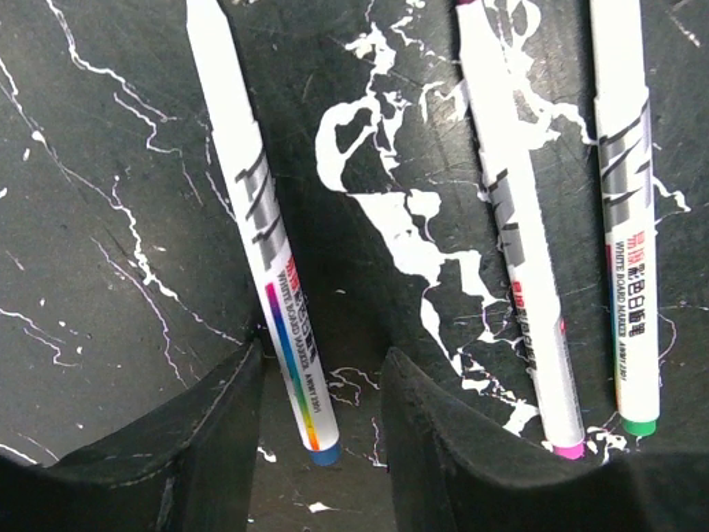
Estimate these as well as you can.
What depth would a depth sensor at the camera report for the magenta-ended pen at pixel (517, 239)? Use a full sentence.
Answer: The scene depth at the magenta-ended pen at pixel (517, 239) is 12.5 cm.
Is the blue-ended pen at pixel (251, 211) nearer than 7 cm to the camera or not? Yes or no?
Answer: no
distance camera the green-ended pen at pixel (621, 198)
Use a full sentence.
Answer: Measured from the camera, the green-ended pen at pixel (621, 198) is 12.1 cm away.
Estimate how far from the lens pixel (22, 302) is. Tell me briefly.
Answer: The distance between the lens and pixel (22, 302) is 13.5 cm.
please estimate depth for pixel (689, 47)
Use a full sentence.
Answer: From where the picture was taken, pixel (689, 47) is about 11.5 cm away.
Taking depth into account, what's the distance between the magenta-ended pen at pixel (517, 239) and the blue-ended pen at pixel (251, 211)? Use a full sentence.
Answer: distance from the magenta-ended pen at pixel (517, 239) to the blue-ended pen at pixel (251, 211) is roughly 6.1 cm
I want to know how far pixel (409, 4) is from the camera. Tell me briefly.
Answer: Pixel (409, 4) sits 10.8 cm from the camera.
